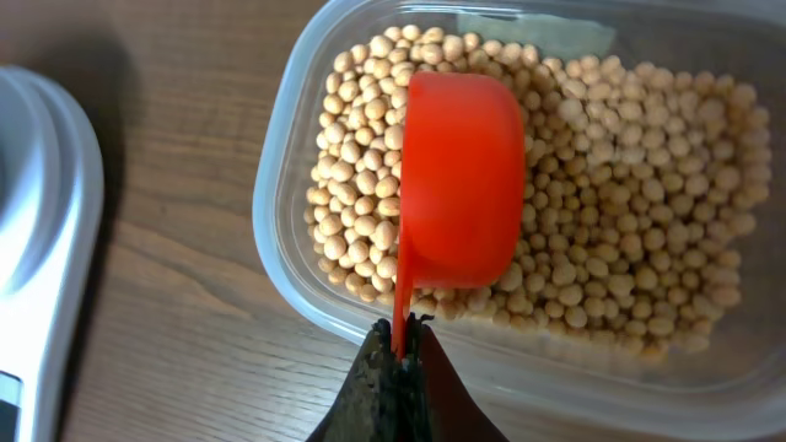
From the tips of the fingers, how far forward along the approach axis is the red scoop seen at (x=461, y=184), in centimeters?
Answer:
1.9 centimetres.
What vertical offset, in the gripper frame, lies between the beans seen at (x=615, y=184) and the gripper's approach axis, in centimeters?
Answer:
Up by 2.9 centimetres.
Homework: in the wrist camera image, how far above or below the gripper axis is the red scoop seen at (x=461, y=184), in centimeters?
Answer:
Up by 3.9 centimetres.
If I wanted my jaws lined up with the red scoop seen at (x=461, y=184), how far would I slide sideways, in centimeters?
Answer:
Right by 1.7 centimetres.
